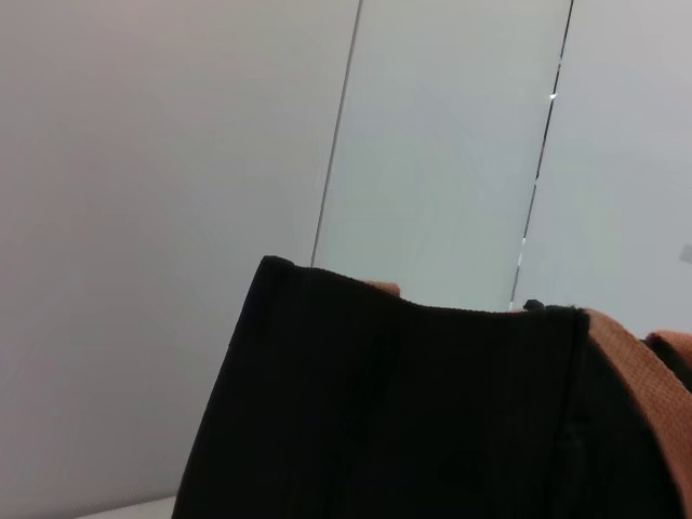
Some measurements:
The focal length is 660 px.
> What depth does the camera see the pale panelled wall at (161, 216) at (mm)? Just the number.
451
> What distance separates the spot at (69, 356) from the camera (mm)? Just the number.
424
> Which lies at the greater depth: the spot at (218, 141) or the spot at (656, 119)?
spot at (656, 119)
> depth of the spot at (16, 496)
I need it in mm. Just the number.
419
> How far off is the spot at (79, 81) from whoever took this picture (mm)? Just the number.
390
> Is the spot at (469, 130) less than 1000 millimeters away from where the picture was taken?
yes
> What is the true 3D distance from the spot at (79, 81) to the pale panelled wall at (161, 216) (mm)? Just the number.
101
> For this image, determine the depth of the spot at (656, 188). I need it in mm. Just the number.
797
